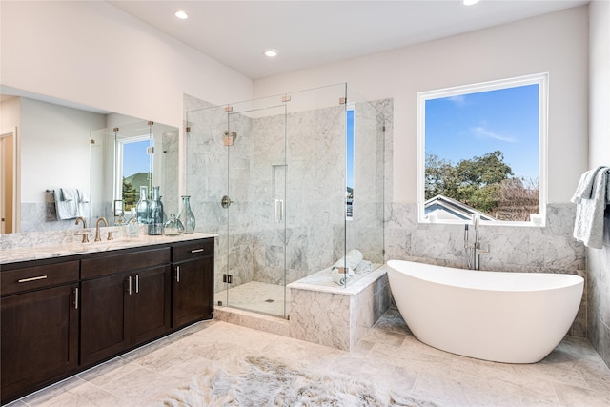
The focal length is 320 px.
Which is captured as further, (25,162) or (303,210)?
(303,210)

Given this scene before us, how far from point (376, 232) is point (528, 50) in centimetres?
227

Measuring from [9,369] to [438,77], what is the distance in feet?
13.8

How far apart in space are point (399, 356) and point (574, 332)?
1716mm

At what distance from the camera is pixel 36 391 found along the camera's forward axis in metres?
2.01

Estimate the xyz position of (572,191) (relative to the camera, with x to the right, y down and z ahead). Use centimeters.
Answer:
(241, -11, 291)

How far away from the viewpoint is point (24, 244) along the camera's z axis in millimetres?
2309

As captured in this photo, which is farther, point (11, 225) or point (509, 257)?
point (509, 257)

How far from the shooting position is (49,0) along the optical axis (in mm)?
2418

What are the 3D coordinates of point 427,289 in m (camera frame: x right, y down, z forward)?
(1.00, 0.70, 2.63)

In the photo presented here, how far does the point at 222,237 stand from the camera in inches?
147

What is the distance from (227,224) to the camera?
12.3 feet

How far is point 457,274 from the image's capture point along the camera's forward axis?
10.3 feet

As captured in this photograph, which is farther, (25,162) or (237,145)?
(237,145)

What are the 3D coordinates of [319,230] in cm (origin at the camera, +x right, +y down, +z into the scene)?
(16, 29, 357)

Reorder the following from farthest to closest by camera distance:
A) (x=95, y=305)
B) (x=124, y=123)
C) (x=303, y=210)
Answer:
(x=303, y=210)
(x=124, y=123)
(x=95, y=305)

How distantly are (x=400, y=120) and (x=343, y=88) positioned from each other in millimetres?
970

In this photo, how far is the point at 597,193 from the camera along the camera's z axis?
2273 millimetres

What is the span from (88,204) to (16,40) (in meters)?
1.25

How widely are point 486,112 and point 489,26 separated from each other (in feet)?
2.71

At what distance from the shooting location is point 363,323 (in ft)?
9.64

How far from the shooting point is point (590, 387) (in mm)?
2127

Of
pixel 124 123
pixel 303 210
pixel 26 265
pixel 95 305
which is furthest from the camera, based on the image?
pixel 303 210
